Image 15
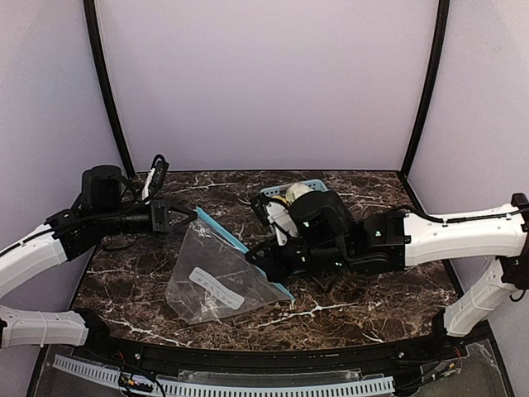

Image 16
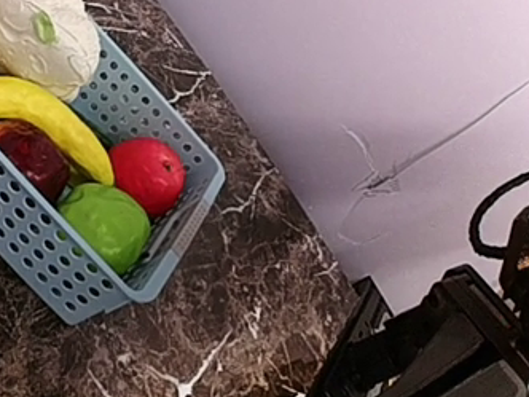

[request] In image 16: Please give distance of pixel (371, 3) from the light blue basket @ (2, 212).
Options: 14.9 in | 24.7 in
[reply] 24.7 in
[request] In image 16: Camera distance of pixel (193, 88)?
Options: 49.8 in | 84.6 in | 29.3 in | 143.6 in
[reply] 29.3 in
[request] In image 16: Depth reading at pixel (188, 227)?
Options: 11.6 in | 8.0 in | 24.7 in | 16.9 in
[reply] 16.9 in
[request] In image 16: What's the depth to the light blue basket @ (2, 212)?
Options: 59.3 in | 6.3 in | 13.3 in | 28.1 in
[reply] 13.3 in
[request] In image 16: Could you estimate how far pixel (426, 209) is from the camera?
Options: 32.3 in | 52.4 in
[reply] 32.3 in
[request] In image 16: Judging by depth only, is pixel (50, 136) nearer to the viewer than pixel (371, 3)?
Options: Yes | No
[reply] Yes
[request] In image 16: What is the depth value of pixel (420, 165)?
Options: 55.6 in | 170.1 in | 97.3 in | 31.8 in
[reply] 31.8 in
